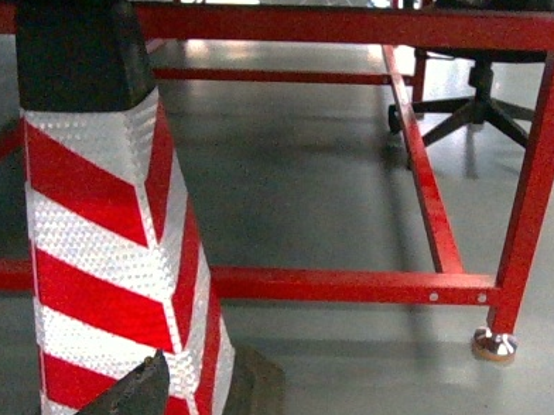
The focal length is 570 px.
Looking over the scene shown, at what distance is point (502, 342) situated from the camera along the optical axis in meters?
0.955

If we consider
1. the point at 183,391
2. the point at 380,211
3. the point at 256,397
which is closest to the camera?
the point at 183,391

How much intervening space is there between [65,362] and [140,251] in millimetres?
166

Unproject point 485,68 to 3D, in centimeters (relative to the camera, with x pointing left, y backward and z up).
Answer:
(-62.3, -167.8, 41.6)

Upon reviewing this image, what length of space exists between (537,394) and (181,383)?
60.0 cm

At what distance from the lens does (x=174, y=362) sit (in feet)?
2.093

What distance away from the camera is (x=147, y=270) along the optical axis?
60.3 centimetres

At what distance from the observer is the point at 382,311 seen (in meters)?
1.099

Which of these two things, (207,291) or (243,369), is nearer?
(207,291)

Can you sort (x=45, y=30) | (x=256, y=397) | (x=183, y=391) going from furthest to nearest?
(x=256, y=397) > (x=183, y=391) > (x=45, y=30)

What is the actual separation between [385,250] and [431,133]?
572 mm

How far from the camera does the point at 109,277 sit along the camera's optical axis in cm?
60.6

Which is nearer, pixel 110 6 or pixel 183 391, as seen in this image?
pixel 110 6

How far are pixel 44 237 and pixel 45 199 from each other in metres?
0.041

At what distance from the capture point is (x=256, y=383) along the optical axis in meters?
0.887

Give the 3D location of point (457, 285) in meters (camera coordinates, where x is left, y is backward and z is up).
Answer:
(-0.300, -0.917, -0.131)

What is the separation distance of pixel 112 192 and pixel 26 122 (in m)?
0.098

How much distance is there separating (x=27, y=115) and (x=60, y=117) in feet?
0.097

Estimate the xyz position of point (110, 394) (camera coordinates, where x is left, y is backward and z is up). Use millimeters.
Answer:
(26, -91, -30)

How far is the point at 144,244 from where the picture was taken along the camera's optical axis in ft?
1.943

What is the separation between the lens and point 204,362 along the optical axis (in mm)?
701

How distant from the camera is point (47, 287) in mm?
614
